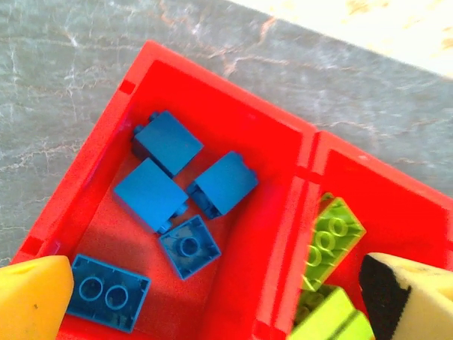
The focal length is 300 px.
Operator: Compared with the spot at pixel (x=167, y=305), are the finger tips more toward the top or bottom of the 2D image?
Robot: top
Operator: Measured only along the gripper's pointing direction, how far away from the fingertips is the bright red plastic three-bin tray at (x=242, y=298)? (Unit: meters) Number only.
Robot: 0.045
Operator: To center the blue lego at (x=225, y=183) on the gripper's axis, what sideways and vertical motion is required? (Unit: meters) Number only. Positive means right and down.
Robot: (0.008, 0.033)
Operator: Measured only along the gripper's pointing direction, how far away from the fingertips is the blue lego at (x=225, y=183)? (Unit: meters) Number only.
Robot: 0.111
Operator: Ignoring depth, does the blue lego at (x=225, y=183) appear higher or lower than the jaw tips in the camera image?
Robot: higher
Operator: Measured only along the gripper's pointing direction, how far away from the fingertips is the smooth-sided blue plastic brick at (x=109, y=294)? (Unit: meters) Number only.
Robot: 0.053
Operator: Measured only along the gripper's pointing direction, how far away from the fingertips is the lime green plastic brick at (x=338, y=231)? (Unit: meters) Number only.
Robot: 0.101
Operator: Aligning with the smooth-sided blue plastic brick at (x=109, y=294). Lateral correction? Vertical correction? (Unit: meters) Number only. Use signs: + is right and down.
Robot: (-0.062, 0.077)
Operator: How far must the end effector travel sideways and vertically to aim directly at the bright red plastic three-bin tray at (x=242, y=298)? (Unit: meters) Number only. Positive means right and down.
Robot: (0.016, 0.068)
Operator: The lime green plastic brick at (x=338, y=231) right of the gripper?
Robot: yes
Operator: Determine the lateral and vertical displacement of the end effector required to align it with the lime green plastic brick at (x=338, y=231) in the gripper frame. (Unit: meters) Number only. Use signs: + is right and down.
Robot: (0.090, 0.066)
